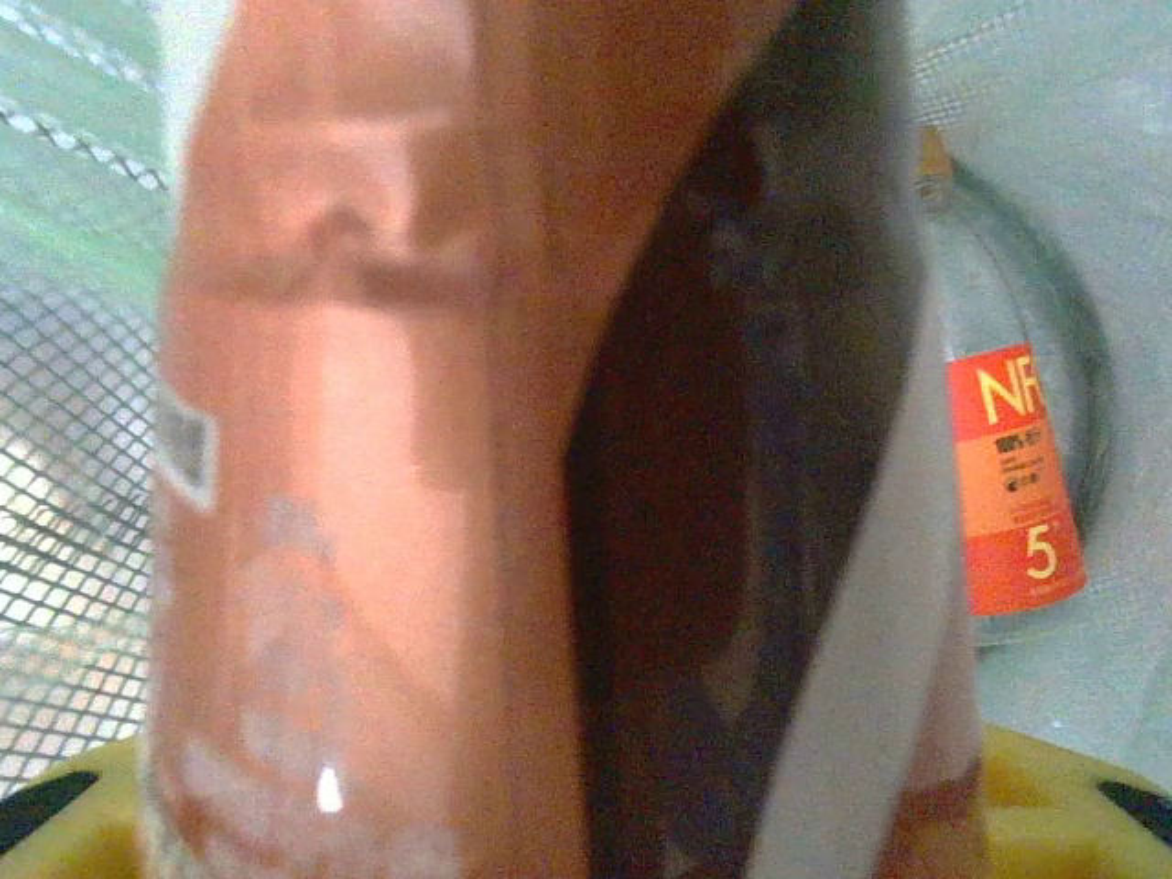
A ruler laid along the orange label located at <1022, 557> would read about 7.3 centimetres.
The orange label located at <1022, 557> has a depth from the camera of 20.3 centimetres.
